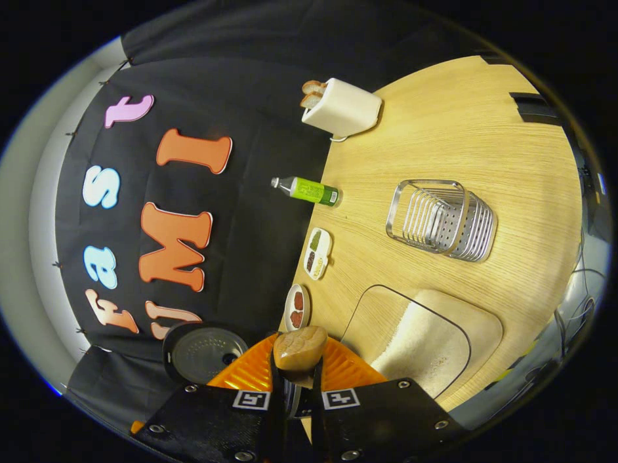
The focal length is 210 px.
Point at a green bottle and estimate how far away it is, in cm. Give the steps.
Position in the image: (302, 189)
Opposite edges: (272, 181), (341, 198)
Size in the image = sqrt((341 - 272)**2 + (198 - 181)**2) = 71 px
Actual size ~ 20.5 cm
Distance from the camera = focal length * actual size / size in the image = 210 * 20.5 / 71 = 60.6 cm
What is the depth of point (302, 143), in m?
0.76
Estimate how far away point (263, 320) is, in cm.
98.7
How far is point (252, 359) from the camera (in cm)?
8.8
